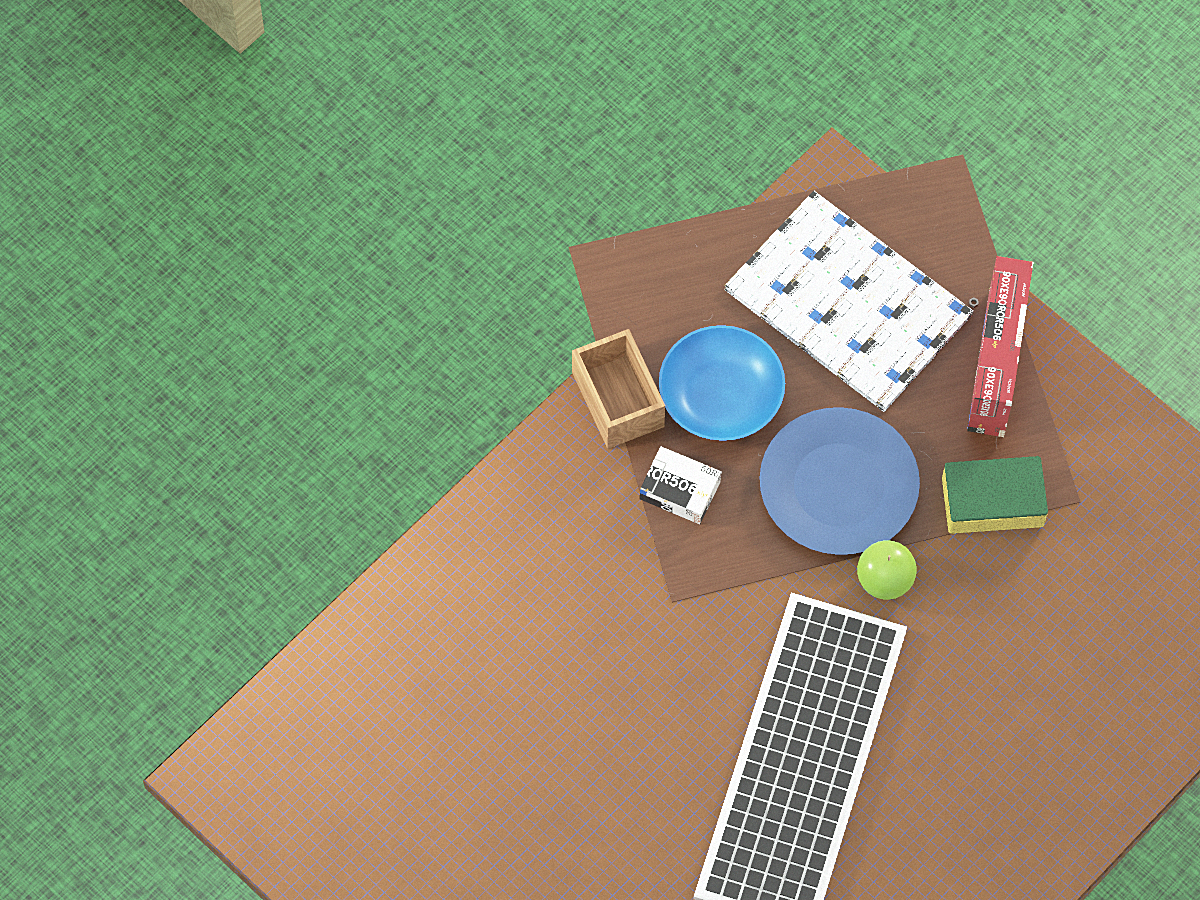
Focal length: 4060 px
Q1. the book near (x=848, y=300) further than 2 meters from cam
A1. Yep.

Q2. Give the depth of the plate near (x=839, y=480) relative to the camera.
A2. 4.44 meters.

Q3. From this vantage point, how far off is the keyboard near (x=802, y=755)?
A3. 4.31 meters.

